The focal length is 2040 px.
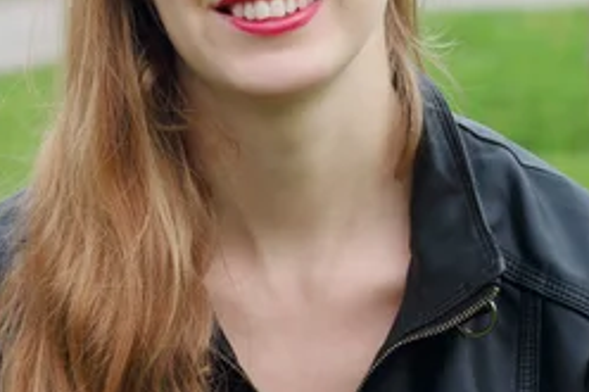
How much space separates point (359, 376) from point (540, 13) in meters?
10.1

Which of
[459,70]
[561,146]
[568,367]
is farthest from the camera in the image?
[459,70]

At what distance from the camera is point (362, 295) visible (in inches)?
84.7

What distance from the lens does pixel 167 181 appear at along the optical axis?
212 centimetres

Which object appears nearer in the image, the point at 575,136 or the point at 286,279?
the point at 286,279

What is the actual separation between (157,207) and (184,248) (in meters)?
0.05

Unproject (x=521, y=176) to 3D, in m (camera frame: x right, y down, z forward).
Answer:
(0.23, -0.02, 2.10)

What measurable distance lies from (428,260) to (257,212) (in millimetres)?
223

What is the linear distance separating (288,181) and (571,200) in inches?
11.6

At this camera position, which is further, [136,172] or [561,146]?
[561,146]

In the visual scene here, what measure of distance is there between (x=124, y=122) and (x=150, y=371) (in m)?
0.26

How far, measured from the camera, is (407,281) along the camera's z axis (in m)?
2.06

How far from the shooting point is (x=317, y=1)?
6.61ft

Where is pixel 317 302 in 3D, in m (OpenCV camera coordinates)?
(0.02, 0.11, 2.16)

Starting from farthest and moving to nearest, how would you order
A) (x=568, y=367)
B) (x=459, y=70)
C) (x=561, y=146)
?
(x=459, y=70), (x=561, y=146), (x=568, y=367)

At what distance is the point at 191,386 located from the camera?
80.5 inches

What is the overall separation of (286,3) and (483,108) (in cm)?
680

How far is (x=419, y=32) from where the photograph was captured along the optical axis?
7.48 feet

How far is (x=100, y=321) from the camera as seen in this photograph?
6.68 ft

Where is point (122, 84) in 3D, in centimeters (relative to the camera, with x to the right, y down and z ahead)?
(-18, -11, 210)

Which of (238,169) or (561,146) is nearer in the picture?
(238,169)

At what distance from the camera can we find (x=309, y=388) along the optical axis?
2.12 metres

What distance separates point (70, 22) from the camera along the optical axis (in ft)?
6.95
